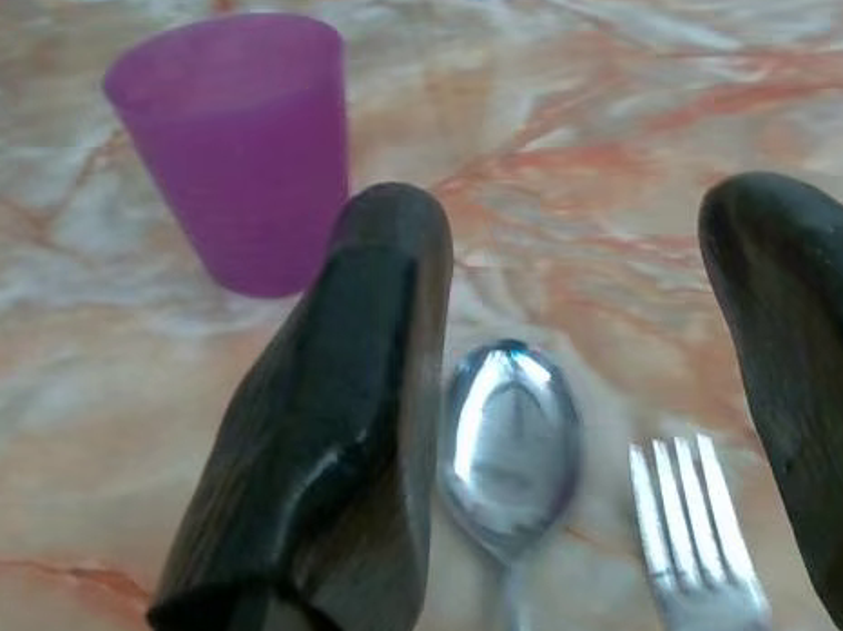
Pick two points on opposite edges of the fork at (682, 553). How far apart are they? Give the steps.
Real size ≈ 2.6 cm
Opposite edges: (646, 566), (742, 533)
Apparent size = √((742 − 646)² + (566 − 533)²) = 102 px
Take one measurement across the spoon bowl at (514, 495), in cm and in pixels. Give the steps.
Real size ≈ 3.4 cm
Opposite edges: (441, 490), (572, 499)
Apparent size = √((572 − 441)² + (499 − 490)²) = 131 px
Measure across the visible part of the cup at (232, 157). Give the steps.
Real size ≈ 6.1 cm
Opposite edges: (143, 161), (346, 152)
Apparent size = √((346 − 143)² + (161 − 152)²) = 203 px
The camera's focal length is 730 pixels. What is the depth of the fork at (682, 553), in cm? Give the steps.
Depth = focal length × real size / apparent size = 730 × 2.6 / 102 = 18.6 cm
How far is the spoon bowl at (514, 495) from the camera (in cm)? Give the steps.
Depth = focal length × real size / apparent size = 730 × 3.4 / 131 = 18.9 cm
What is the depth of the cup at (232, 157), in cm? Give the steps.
Depth = focal length × real size / apparent size = 730 × 6.1 / 203 = 21.9 cm
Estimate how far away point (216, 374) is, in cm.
23.1
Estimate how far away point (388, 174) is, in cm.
31.7
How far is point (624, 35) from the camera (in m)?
0.42
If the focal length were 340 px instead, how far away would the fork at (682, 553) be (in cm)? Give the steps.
Depth = focal length × real size / apparent size = 340 × 2.6 / 102 = 8.7 cm
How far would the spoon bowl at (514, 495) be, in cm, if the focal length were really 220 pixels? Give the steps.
Depth = focal length × real size / apparent size = 220 × 3.4 / 131 = 5.7 cm
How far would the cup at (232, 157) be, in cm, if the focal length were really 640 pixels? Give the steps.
Depth = focal length × real size / apparent size = 640 × 6.1 / 203 = 19.2 cm
